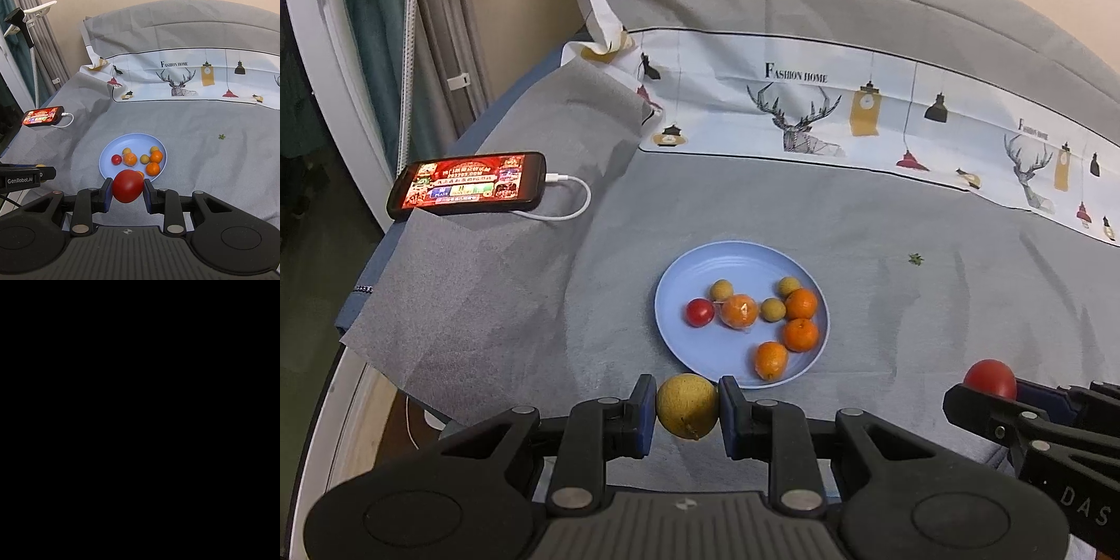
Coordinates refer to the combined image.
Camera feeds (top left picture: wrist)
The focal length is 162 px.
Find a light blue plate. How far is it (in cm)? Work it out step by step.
Location: (128, 140)
Opposite edges: (100, 154), (166, 158)
Span in pixels = sqrt((166 - 100)^2 + (158 - 154)^2) = 66 px
Actual span: about 20.1 cm
Depth = focal length * actual span / span in pixels = 162 * 20.1 / 66 = 49.3 cm
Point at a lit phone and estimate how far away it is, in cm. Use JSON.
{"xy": [43, 116], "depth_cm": 45.6}
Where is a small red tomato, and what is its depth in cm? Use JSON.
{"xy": [116, 159], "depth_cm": 47.0}
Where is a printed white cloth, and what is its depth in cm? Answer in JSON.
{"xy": [205, 75], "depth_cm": 63.9}
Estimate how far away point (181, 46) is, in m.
0.594
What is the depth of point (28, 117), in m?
0.461
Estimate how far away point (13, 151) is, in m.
0.362
